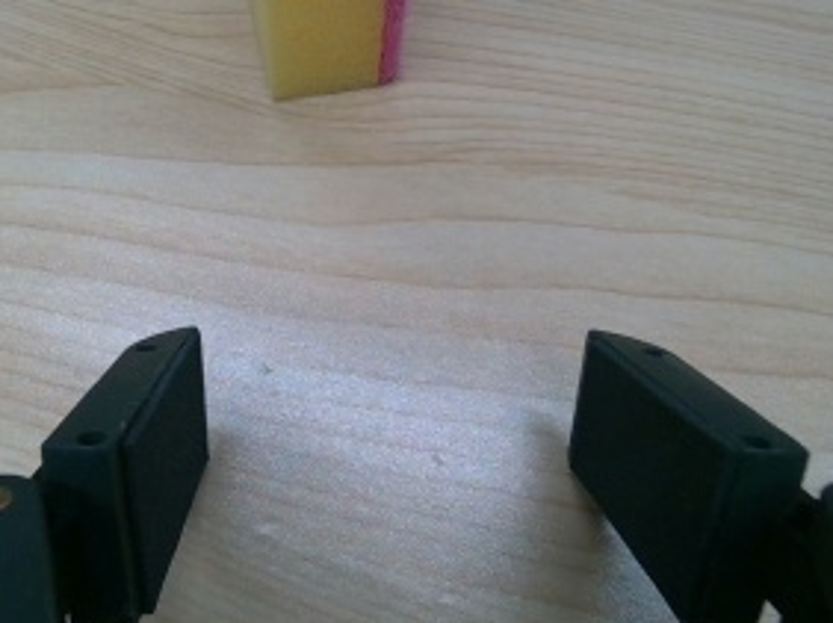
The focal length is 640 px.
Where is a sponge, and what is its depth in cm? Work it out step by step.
Location: (329, 36)
Endpoints: (261, 48), (397, 48)
Span in pixels = 397 − 261 = 136 px
Actual span ≈ 3.0 cm
Distance from the camera = focal length × actual span ÷ span in pixels = 640 × 3.0 ÷ 136 = 14.1 cm
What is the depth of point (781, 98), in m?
0.151
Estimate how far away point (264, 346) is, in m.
0.118
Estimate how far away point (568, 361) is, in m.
0.117
